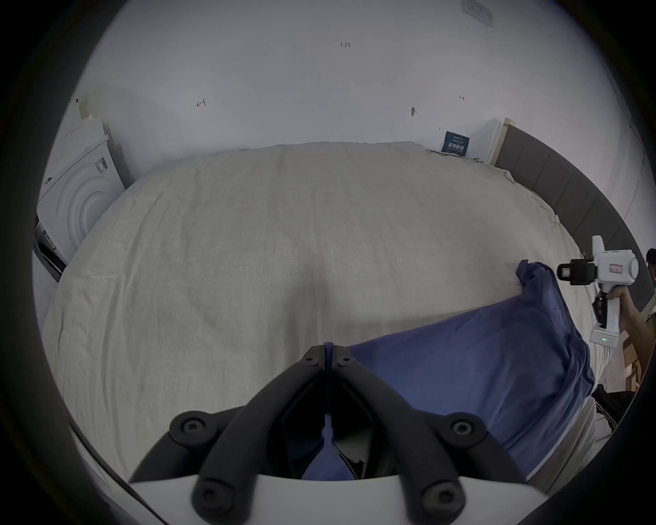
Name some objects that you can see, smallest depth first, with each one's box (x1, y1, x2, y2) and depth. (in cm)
beige bed sheet: [43, 143, 578, 478]; 26.1 cm
dark blue box: [441, 131, 469, 156]; 78.9 cm

